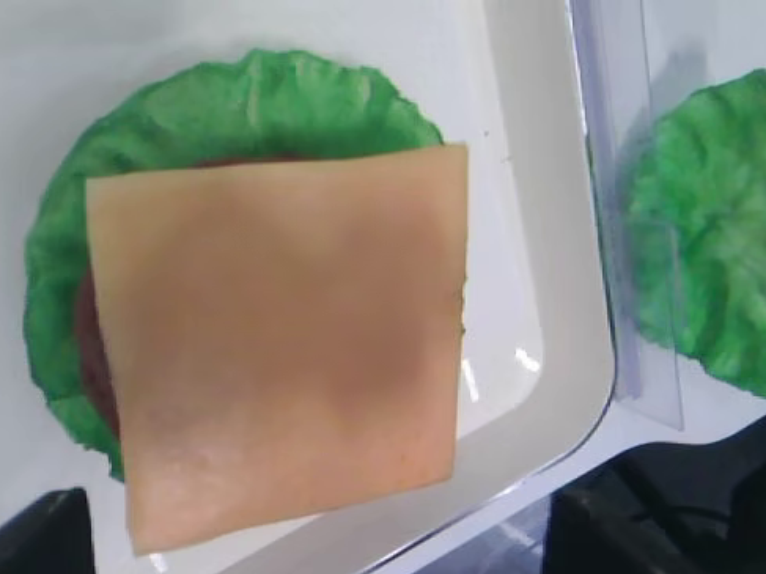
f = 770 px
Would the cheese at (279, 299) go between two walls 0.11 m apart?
yes

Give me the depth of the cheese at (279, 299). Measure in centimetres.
17.1 cm

